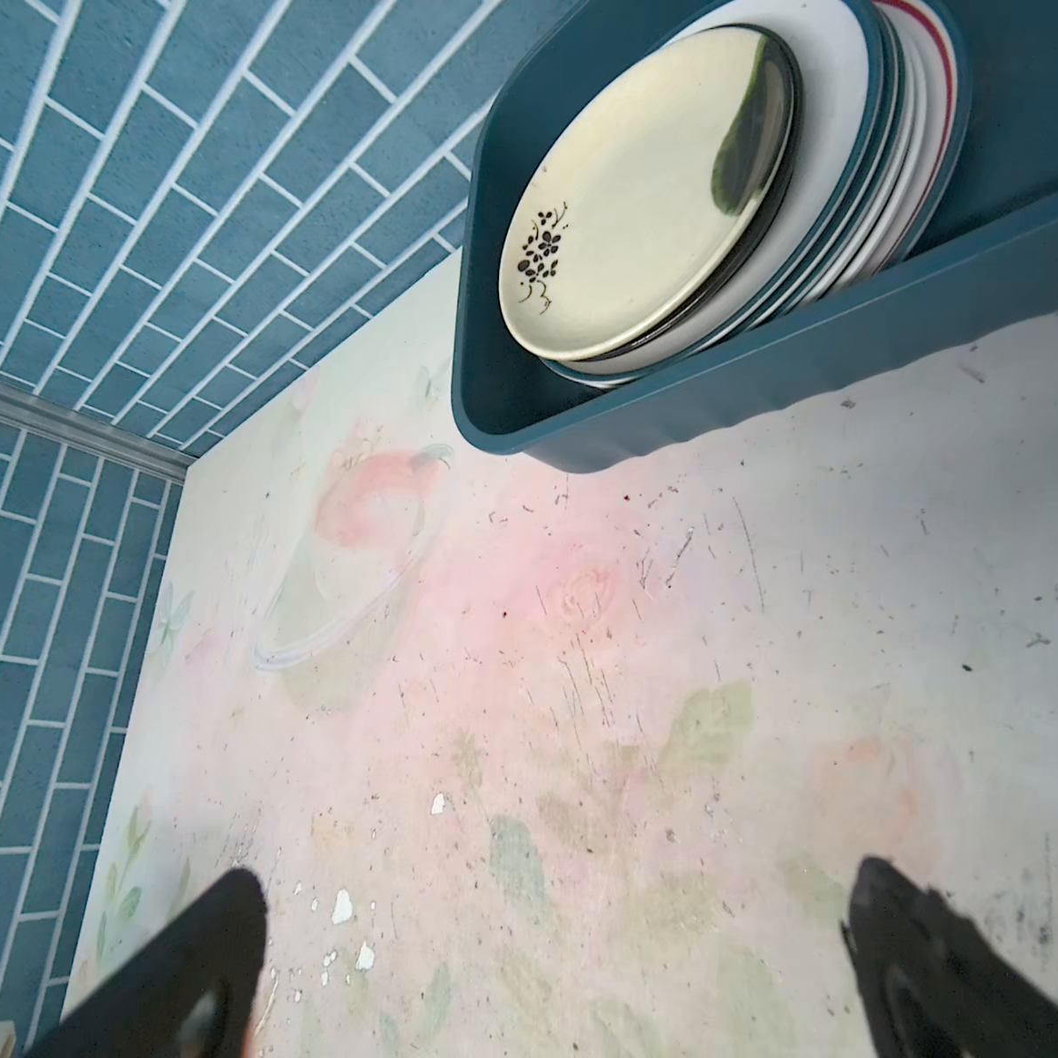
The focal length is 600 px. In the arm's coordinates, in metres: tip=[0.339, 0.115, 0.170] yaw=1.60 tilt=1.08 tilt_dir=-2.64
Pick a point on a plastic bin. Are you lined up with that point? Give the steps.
Plastic bin: pixel (740, 404)
Spot straight below the gripper: (841, 868)
Error right in the picture ≈ 0.005 m, ignoring height (the point only appears left of the landing spot because of the viewpoint)
Error up in the picture ≈ 0.160 m
Picture right, in the arm's axes = (cos(yaw), sin(yaw)) = (cos(1.60), sin(1.60)) = (-0.029, 1.000)
Picture up, in the arm's axes = (-sin(yaw), cos(yaw)) = (-1.000, -0.029)
Move = error right · picture right + error up · picture up = 0.005 · (-0.029, 1.000) + 0.160 · (-1.000, -0.029) = (-0.160, 0.000) m
Goal = tip + move = (0.339, 0.115) + (-0.160, 0.000) = (0.179, 0.115) m
Distance to move = √((-0.160)² + 0.000²) = 0.160 m
Lined up (within 0.02 m)? 0.160 ≥ 0.02, so no
